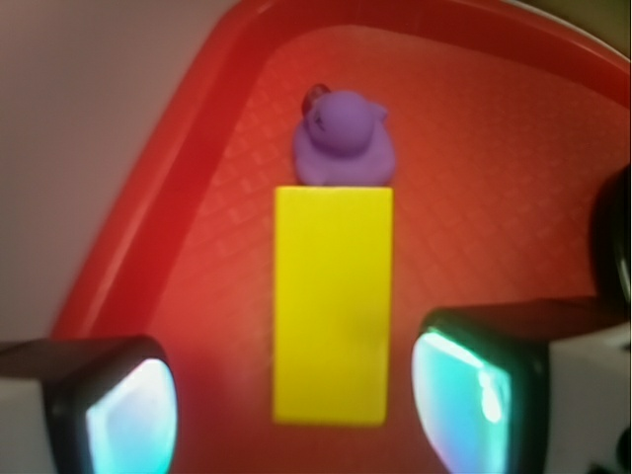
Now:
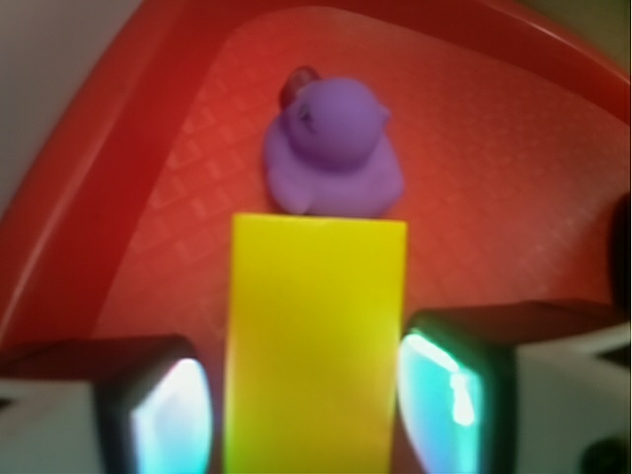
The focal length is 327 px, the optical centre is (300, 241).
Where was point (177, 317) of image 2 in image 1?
[230, 259]
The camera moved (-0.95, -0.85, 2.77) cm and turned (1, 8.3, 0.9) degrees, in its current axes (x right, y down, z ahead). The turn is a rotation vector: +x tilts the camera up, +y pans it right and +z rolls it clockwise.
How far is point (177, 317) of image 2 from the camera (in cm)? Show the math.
In image 1: (230, 259)
Lens distortion: small
With the camera's turn undone = (230, 259) rotated by (-1, -8.3, -0.9) degrees = (179, 267)
Parallax in y = 267 - 317 = -50 px
Pixels from centre = 267 - 241 = 26 px
Depth = (focal length * move down - pixels from centre * move ahead) / parallax = (327 * (-0.85) - 26 * 2.77) / (-50) = (-277.95 - 72.02) / (-50) = -349.97 / (-50) = 7.0 cm
